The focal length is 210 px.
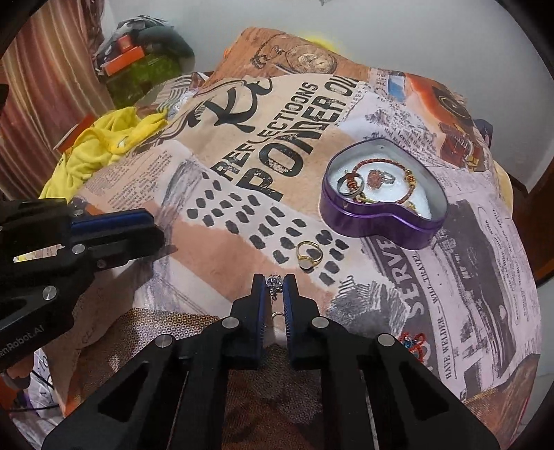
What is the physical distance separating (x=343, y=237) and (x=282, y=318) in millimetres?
72

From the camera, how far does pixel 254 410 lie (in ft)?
0.266

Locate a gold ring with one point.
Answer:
[309, 255]

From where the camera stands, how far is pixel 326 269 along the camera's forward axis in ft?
0.435

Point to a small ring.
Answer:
[276, 314]

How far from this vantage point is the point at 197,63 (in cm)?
119.9

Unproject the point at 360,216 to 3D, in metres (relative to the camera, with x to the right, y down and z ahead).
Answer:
(0.059, -0.008, 0.131)

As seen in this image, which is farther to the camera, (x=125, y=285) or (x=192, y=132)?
(x=192, y=132)

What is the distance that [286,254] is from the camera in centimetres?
14.1

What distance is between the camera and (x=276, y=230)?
15.2cm

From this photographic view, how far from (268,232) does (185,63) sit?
1788 mm

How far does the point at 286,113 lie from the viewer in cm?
23.4

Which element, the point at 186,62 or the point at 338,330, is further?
the point at 186,62

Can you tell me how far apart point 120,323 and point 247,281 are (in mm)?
81

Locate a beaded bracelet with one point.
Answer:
(388, 164)

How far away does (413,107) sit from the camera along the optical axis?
34.5 cm

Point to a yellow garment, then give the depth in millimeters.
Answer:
(100, 145), 380 millimeters

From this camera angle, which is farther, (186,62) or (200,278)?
(186,62)

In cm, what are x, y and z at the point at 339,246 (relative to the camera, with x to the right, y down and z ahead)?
(4.8, 1.2, 14.3)

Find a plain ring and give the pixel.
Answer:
(350, 185)

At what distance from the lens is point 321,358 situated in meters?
0.063

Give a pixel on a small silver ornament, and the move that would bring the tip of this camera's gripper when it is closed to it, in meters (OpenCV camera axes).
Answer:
(274, 282), offset (0.002, -0.004, -0.003)

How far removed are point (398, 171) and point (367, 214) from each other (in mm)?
65
